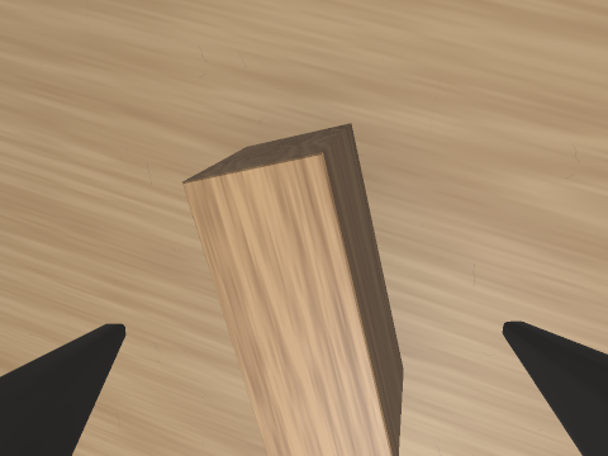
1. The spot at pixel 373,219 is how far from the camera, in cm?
22.1 cm
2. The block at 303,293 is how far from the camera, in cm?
16.4 cm
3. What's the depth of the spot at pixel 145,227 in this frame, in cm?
24.8 cm
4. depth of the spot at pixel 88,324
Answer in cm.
27.7 cm
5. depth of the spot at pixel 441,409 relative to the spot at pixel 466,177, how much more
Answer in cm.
3.8 cm
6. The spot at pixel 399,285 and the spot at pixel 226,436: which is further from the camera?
the spot at pixel 226,436
